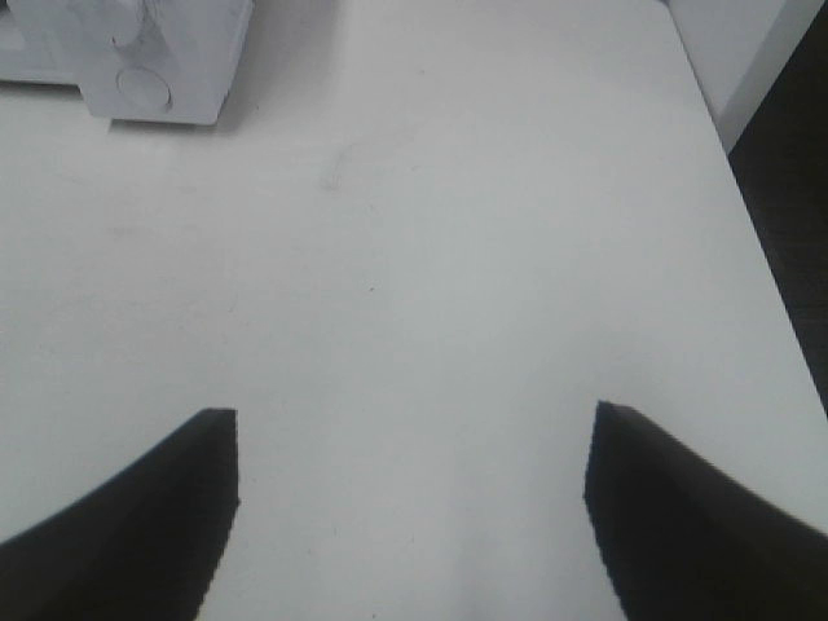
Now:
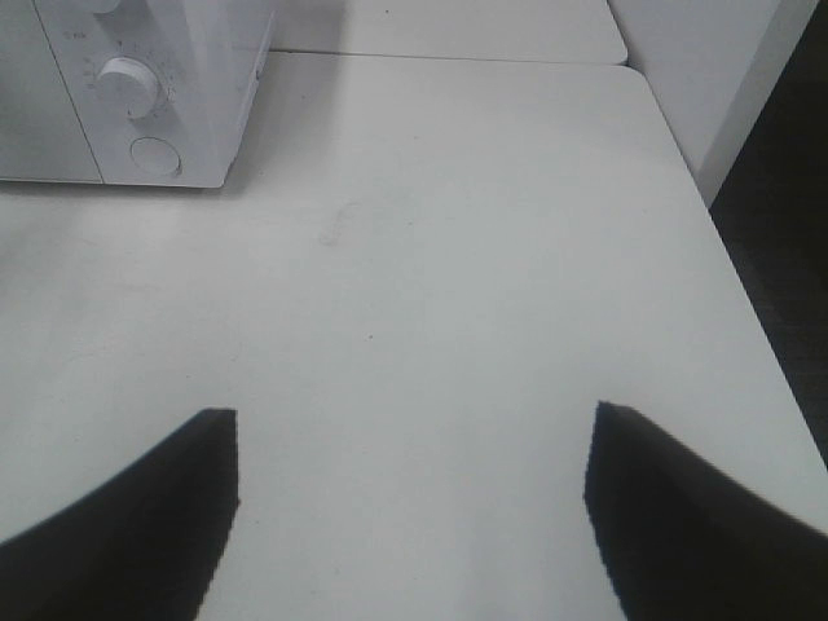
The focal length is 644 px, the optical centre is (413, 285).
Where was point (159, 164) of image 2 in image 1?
[148, 97]
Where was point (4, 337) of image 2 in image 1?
out of view
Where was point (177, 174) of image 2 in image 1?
[168, 108]
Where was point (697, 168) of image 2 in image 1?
[719, 112]
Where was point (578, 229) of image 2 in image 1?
[592, 176]
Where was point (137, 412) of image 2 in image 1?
[131, 362]
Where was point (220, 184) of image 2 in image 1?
[214, 120]
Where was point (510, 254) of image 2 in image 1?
[520, 202]
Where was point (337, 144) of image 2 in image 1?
[338, 77]
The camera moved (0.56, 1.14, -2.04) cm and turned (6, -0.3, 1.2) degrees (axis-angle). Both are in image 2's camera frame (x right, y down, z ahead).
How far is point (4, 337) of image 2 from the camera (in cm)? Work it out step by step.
In image 1: out of view, so can't triangulate
Estimated depth ≈ 43.2 cm
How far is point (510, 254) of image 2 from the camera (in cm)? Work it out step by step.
In image 1: (520, 202)
Lens distortion: small
Corrected for the turn = (520, 202) rotated by (-6, 0.3, -1.2) degrees = (522, 268)
Disparity in y = 268 - 254 = 14 px
Pixels from centre = 268 - 285 = -17 px
Depth = (focal length * move down - pixels from centre * move ahead) / disparity = (644 * 1.14 - (-17) * (-2.04)) / 14 = (734.16 - 34.68) / 14 = 699.48 / 14 = 50.0 cm
